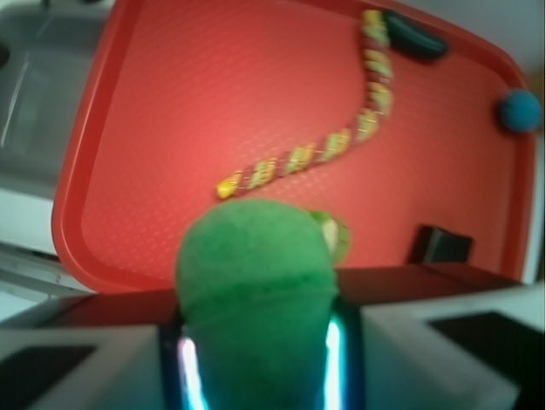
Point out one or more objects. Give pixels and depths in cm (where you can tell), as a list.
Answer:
- red tray (171, 102): 24.5 cm
- green ball (254, 273)

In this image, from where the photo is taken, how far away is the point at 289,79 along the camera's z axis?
25.3cm

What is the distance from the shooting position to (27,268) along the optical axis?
0.736 ft

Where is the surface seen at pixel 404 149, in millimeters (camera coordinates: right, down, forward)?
(135, -55, 257)

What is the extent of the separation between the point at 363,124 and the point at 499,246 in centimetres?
18.5

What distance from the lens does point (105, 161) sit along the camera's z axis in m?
0.238

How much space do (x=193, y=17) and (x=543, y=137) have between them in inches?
15.02

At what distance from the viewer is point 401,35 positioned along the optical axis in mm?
251

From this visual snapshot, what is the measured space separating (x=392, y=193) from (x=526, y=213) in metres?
0.148

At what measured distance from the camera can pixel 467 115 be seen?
0.863 ft

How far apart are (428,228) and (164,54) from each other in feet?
0.929

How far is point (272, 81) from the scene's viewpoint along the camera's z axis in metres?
0.252

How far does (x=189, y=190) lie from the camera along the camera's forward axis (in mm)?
243

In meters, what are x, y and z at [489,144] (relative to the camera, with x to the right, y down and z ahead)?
(0.230, -0.064, 0.264)

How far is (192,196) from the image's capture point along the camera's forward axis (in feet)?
0.796
